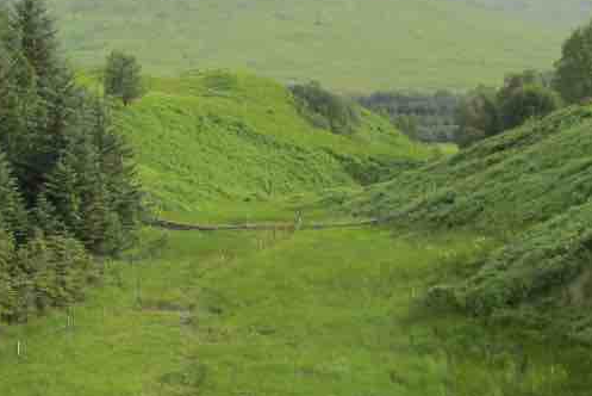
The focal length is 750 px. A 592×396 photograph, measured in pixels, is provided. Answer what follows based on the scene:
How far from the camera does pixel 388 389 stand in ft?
72.4

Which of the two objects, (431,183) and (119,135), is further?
(431,183)

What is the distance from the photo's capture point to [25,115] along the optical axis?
135 ft

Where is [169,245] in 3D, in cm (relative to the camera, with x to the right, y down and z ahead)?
(-798, 302, 4701)

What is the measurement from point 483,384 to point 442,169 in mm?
35243

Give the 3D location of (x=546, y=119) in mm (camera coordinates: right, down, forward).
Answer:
(17064, -5259, 51709)

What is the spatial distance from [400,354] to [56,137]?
966 inches

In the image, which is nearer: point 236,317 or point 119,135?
point 236,317

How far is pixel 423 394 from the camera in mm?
21486

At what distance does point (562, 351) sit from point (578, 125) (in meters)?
25.8

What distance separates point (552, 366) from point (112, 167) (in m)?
29.0

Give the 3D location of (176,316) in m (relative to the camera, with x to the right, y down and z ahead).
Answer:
(-5.24, 5.23, 32.57)

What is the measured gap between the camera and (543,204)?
35.0 meters

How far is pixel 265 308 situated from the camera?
3181 centimetres

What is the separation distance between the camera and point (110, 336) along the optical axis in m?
30.1

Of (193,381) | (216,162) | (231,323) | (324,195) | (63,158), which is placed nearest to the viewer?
(193,381)

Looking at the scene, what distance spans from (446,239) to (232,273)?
10933 millimetres

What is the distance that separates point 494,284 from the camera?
2669 cm

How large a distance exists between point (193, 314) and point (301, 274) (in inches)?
232

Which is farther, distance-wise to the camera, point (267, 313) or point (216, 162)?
point (216, 162)

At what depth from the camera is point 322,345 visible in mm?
26436

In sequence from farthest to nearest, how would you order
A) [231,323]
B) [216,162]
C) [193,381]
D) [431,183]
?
[216,162], [431,183], [231,323], [193,381]

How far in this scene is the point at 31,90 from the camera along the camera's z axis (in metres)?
42.0
